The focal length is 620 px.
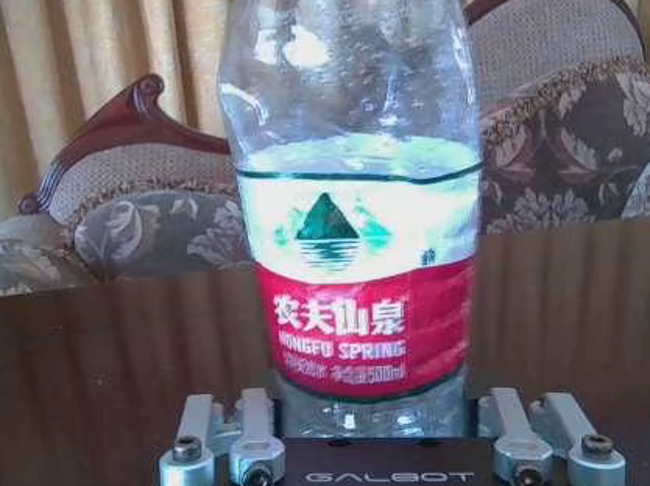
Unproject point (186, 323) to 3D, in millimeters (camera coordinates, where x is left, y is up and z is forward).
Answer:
(79, -46, 353)

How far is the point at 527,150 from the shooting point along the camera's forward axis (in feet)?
4.641

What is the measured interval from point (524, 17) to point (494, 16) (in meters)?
0.076

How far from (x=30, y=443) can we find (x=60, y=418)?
17mm

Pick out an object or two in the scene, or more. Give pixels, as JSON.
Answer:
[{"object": "upright clear plastic bottle", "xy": [354, 156]}]

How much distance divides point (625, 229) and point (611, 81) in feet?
3.735

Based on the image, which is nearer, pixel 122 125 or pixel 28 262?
pixel 28 262

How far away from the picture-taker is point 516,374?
11.08 inches

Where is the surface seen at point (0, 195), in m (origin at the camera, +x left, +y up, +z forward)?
(1.066, 0.157, 2.034)

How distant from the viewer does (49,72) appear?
193.7cm

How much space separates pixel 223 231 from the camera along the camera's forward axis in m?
1.328

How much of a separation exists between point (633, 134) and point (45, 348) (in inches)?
56.44

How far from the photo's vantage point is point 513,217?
1.384m

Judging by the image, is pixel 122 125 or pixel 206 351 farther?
pixel 122 125

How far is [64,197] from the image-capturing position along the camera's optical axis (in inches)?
57.17

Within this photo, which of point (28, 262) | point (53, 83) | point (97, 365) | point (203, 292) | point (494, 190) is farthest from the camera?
point (53, 83)

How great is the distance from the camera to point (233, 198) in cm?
137.5

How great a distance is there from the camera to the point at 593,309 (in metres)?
0.336
